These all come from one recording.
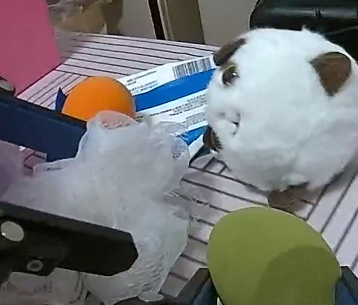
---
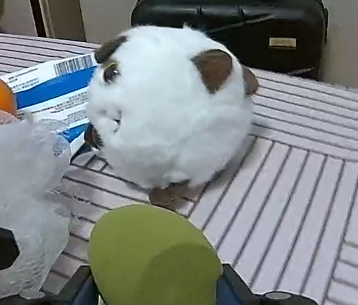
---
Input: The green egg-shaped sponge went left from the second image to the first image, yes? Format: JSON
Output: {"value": "no"}
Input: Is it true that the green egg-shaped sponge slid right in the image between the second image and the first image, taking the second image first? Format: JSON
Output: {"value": "yes"}
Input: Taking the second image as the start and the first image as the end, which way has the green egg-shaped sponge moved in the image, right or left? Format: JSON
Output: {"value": "right"}
